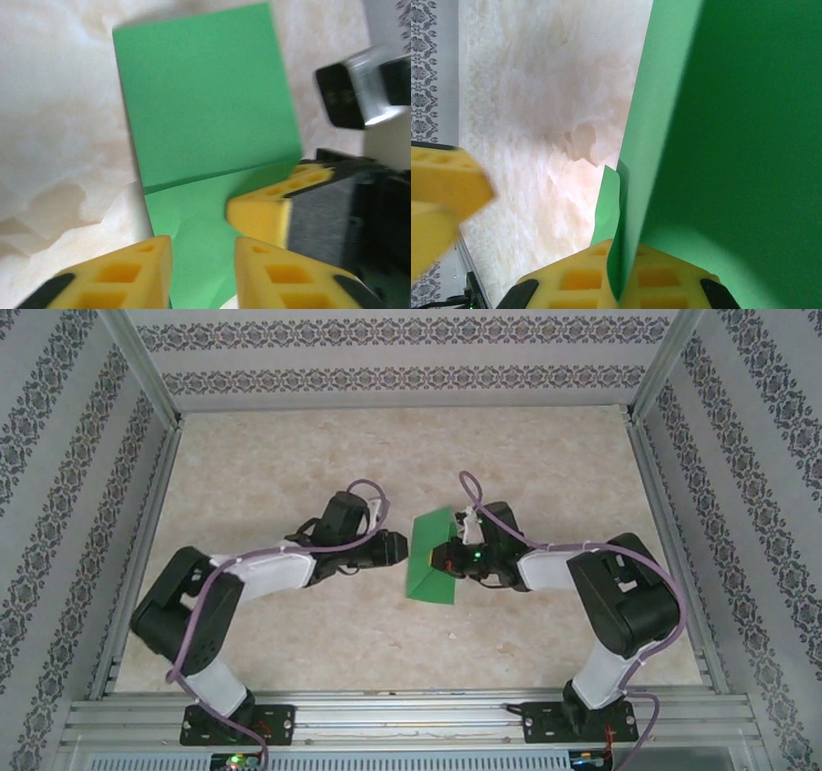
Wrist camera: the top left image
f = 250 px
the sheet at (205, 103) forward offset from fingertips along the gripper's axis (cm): 8.0
